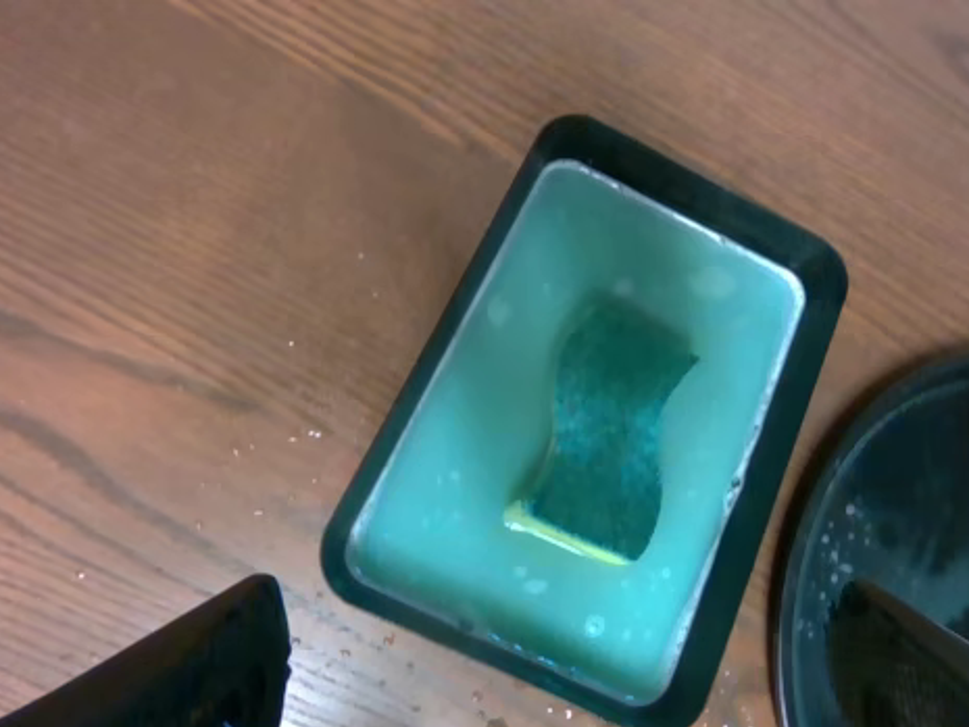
Tapping the black tray located at column 922, row 538 on its right edge sends it which way, away from the centre or toward the centre of the image? Format: JSON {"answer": "toward the centre"}
Which side should I shove the black tray located at column 922, row 538 from, right or left, so it slides out of the frame across the more distant side edge? Format: JSON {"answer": "right"}
